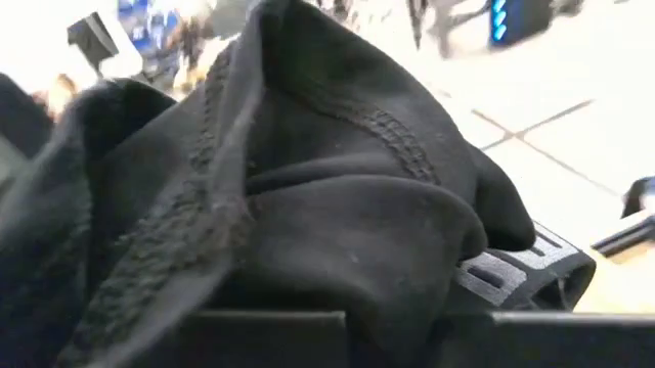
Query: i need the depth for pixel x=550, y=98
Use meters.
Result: 2.228 meters.
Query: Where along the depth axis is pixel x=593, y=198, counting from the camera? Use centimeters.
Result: 153.9 centimeters.
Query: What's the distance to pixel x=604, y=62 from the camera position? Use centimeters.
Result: 232.2 centimeters.
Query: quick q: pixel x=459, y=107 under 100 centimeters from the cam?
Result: No.
